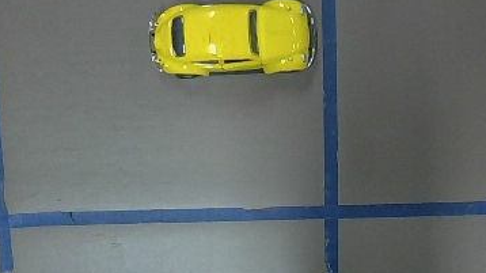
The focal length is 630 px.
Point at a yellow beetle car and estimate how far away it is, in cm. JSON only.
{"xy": [270, 37], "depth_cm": 41.8}
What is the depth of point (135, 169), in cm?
45.8
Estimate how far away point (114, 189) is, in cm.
45.9
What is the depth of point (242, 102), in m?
0.453
